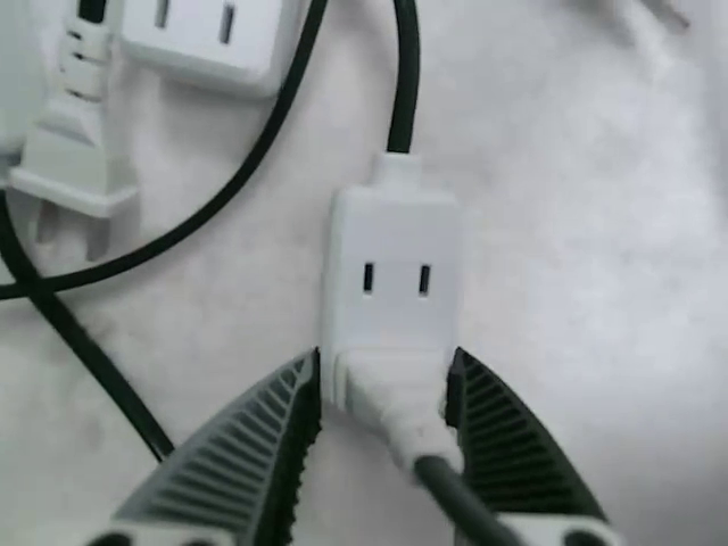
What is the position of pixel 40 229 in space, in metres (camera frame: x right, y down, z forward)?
(-0.081, -0.011, 0.129)

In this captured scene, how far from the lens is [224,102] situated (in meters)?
0.12

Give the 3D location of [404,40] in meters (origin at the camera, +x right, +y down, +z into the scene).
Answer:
(0.008, -0.049, 0.108)

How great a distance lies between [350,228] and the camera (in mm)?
103

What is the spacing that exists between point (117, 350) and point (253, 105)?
2.89 inches

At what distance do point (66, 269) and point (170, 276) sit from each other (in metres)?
0.03

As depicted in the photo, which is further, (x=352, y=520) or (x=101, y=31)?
(x=352, y=520)

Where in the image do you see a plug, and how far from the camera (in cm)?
(393, 400), 8.7 cm

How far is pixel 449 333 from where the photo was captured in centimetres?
10.7

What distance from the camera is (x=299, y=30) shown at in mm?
115

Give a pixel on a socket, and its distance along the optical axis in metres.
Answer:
[393, 274], 0.104 metres

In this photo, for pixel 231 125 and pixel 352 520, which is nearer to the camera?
pixel 231 125

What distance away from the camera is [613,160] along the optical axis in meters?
0.12

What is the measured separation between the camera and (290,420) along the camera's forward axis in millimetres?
99

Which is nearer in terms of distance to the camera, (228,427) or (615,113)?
(228,427)

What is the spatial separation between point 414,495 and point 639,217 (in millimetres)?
94

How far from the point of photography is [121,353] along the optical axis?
0.14m

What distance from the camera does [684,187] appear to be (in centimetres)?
12.3

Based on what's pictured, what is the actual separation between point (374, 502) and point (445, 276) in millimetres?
76
